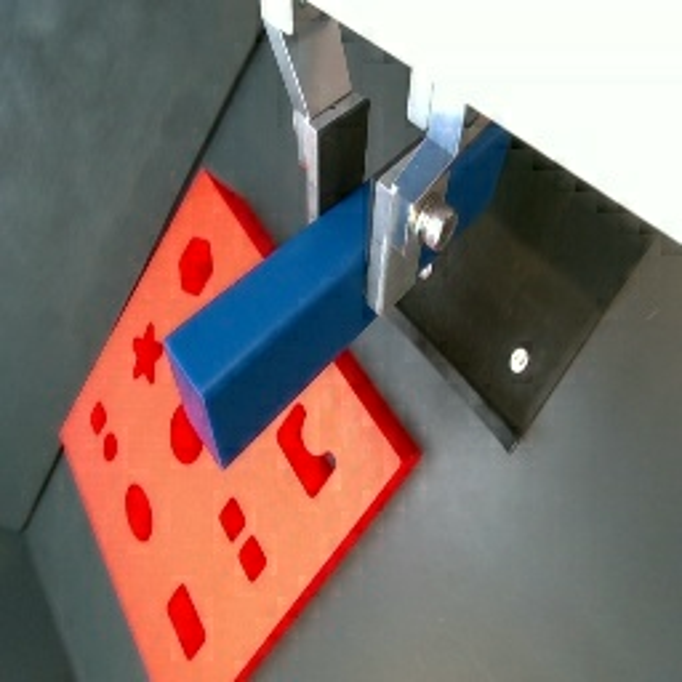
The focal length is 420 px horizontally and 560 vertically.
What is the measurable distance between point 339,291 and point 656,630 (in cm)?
22.8

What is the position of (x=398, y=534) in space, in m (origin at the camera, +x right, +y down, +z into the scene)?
(0.045, 0.099, 0.287)

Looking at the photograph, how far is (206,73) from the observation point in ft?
1.219

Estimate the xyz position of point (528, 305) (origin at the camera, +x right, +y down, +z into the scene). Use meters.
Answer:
(0.121, -0.018, 0.257)

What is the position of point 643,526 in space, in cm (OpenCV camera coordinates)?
(17.2, 7.6, 22.8)

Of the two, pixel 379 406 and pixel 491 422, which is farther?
pixel 379 406

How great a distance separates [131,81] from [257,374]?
329 millimetres

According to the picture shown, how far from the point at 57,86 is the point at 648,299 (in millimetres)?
453

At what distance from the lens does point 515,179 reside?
24.8 cm

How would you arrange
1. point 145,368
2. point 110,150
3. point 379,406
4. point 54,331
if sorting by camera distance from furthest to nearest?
point 54,331, point 110,150, point 145,368, point 379,406

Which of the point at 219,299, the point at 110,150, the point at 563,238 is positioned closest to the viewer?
the point at 219,299

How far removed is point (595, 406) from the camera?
0.797 ft

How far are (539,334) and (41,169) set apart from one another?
1.365 ft

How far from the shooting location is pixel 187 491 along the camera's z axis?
30.9cm

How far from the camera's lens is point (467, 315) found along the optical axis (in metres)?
0.273

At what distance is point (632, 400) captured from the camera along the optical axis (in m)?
0.235

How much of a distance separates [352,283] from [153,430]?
0.802 ft

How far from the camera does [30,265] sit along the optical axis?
15.28 inches

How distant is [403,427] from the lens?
291mm

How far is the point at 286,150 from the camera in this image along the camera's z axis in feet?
1.170

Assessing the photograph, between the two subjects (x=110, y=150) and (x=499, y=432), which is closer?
(x=499, y=432)

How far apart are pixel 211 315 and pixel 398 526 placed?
205 millimetres

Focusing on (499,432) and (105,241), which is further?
(105,241)
